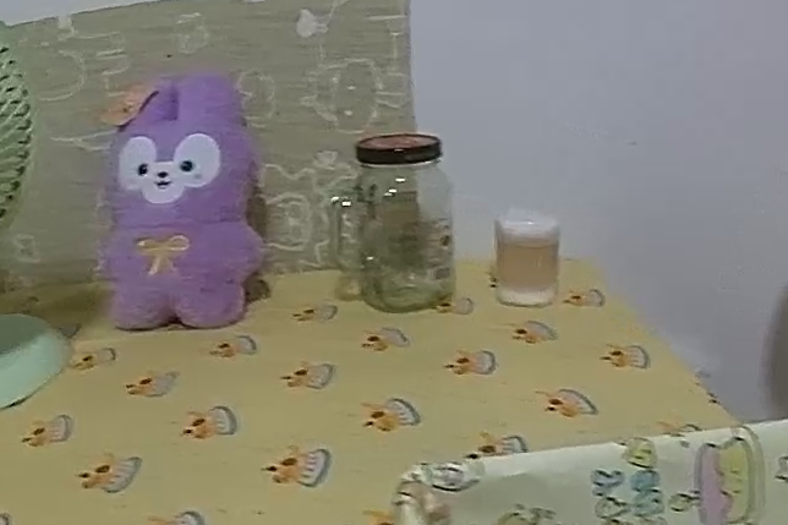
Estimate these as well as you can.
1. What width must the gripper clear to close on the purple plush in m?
0.120 m
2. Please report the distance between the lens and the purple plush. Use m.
0.597 m
